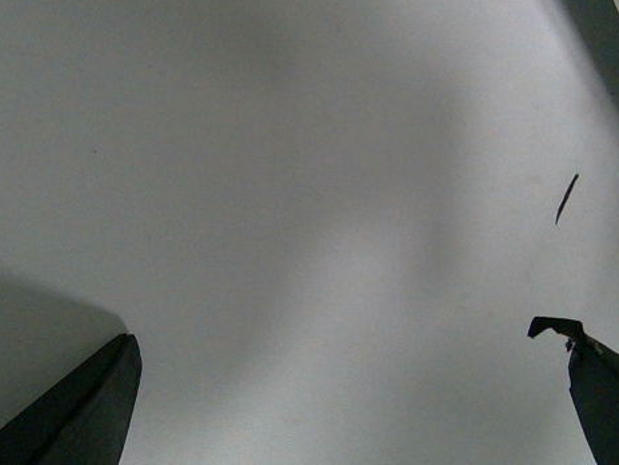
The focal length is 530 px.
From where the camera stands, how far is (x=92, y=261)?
3.63 inches

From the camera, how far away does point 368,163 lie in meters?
0.128

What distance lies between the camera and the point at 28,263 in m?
0.086

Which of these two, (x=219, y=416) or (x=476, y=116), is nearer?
(x=219, y=416)

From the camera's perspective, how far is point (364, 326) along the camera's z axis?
13.7 centimetres

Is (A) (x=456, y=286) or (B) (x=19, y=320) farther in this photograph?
(A) (x=456, y=286)

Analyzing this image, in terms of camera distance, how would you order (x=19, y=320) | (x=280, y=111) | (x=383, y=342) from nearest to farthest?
(x=19, y=320) < (x=280, y=111) < (x=383, y=342)

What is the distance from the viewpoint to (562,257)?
19.8cm

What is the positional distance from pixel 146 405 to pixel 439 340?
9.0 centimetres

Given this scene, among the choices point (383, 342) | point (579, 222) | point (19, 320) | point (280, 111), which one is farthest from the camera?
point (579, 222)

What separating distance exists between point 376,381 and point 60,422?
9.0 centimetres

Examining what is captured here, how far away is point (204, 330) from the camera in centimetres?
10.8

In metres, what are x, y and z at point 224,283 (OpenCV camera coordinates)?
(-0.017, 0.011, 0.109)

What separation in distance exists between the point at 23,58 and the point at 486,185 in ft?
0.412

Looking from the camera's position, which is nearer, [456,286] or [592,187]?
[456,286]

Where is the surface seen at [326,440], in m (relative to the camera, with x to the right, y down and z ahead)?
(0.004, 0.053, 0.136)

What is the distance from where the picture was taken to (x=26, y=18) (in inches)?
3.14

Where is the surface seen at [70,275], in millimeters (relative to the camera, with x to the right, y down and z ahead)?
(-41, 7, 90)

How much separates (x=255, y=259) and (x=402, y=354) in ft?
0.195

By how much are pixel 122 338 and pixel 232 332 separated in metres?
0.027

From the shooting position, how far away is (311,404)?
130 millimetres

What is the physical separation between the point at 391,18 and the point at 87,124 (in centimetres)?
7.4

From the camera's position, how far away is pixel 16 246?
0.084 metres
